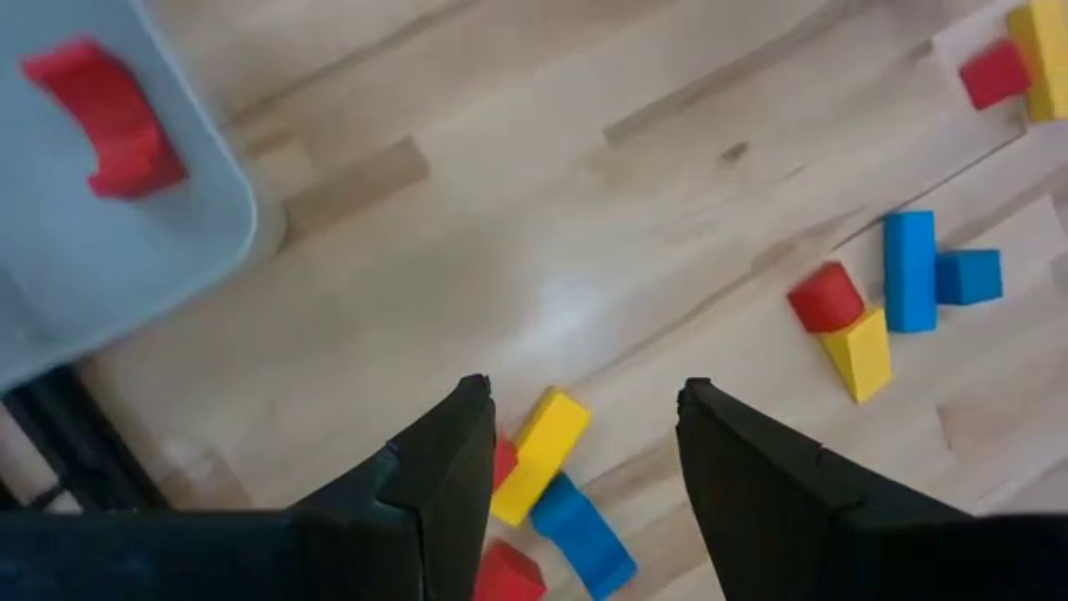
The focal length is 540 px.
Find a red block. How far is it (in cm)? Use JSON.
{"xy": [109, 114], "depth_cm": 24.3}
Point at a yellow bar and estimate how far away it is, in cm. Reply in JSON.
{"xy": [538, 451], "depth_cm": 29.4}
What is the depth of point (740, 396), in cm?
33.2
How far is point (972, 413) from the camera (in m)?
0.37
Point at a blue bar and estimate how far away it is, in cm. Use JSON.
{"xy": [581, 533], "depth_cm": 30.4}
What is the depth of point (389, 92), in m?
0.28
